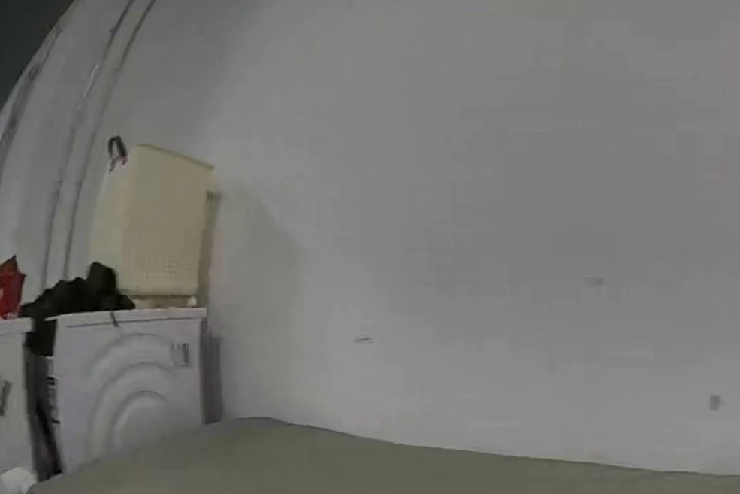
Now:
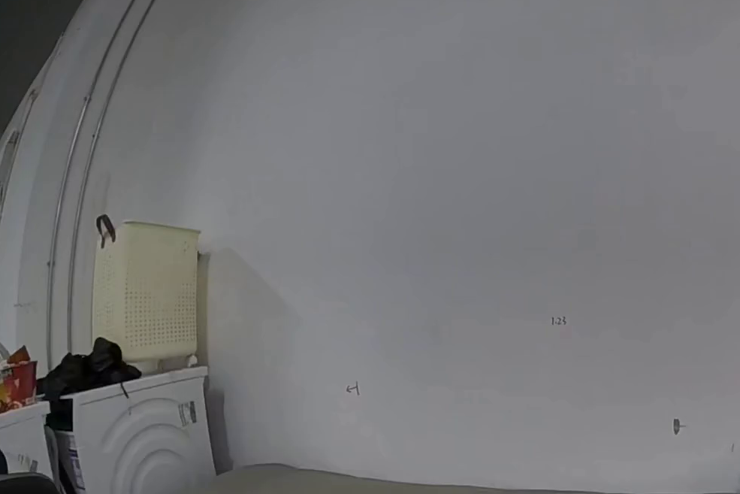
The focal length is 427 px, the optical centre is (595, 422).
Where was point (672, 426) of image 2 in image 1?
[709, 403]
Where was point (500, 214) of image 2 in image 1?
[543, 167]
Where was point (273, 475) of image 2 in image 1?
[266, 429]
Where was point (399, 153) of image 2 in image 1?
[439, 99]
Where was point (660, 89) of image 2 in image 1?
[713, 64]
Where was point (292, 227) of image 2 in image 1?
[315, 168]
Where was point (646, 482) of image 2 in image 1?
[677, 461]
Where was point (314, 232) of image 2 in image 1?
[338, 174]
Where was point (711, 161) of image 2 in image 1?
out of view
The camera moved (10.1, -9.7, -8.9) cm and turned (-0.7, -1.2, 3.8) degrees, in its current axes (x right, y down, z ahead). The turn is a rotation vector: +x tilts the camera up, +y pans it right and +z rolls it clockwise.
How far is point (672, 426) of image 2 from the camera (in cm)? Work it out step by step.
In image 1: (709, 403)
Lens distortion: small
With the camera's turn undone = (709, 403) rotated by (0.7, 1.2, -3.8) degrees = (717, 390)
Disparity in x = 717 - 672 = 45 px
Pixels from centre = 717 - 595 = 122 px
Depth = (focal length * move right - pixels from centre * move ahead) / disparity = (427 * 10.1 - 122 * (-8.9)) / 45 = (4312.7 - (-1085.8)) / 45 = 5398.5 / 45 = 120.0 cm
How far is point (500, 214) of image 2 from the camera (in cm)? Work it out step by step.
In image 1: (543, 167)
Lens distortion: too large to triangulate
Estimated depth ~ 107.8 cm
